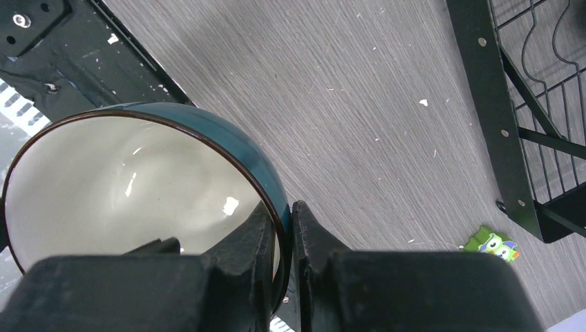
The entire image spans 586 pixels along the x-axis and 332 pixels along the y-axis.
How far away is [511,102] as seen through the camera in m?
0.257

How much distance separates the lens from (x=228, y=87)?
0.942 ft

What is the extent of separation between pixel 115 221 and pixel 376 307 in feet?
0.498

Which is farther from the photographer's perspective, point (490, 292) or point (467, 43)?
point (467, 43)

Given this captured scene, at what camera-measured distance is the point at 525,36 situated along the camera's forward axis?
0.306 meters

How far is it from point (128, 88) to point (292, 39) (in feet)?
0.519

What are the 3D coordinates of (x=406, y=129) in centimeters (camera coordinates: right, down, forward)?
(13.0, -4.5, 33.1)

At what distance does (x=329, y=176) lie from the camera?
342mm

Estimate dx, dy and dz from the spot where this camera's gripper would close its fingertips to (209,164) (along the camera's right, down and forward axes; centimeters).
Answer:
(-3.8, -2.1, 0.2)

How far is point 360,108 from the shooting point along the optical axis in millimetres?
314

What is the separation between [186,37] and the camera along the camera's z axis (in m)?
0.265

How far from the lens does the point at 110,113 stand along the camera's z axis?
9.9 cm

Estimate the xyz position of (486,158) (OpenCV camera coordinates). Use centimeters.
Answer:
(24.1, -1.4, 36.1)

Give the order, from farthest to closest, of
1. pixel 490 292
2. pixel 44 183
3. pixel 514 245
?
1. pixel 514 245
2. pixel 44 183
3. pixel 490 292

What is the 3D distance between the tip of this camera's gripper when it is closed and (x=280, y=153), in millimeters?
177

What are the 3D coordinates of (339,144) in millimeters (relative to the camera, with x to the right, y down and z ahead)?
(55, -28, 327)

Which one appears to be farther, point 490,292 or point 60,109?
point 60,109

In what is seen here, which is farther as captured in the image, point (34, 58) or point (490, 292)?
point (34, 58)

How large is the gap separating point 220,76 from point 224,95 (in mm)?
18

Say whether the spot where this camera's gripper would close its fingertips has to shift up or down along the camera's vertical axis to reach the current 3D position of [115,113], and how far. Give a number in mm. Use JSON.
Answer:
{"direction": "up", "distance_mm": 36}

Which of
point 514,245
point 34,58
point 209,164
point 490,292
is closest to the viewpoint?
point 490,292

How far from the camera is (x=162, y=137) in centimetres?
14.1

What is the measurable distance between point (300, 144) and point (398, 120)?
0.110 metres

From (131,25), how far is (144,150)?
175 mm

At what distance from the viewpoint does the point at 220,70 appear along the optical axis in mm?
280

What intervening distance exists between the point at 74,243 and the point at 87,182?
0.096ft

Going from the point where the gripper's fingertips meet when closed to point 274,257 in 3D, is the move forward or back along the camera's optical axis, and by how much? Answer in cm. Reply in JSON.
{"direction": "back", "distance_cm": 3.5}
